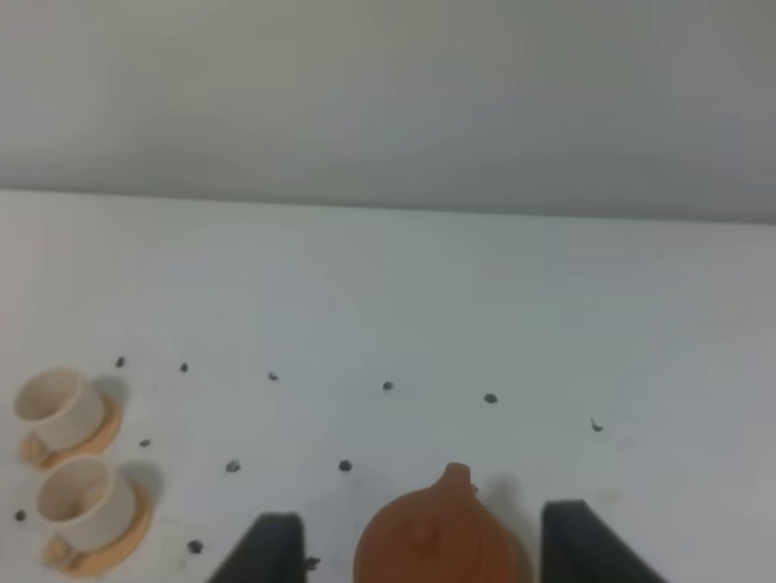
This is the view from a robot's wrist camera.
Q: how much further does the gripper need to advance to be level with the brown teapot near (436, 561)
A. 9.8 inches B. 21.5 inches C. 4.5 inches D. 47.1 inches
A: A
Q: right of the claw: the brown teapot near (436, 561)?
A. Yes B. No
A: A
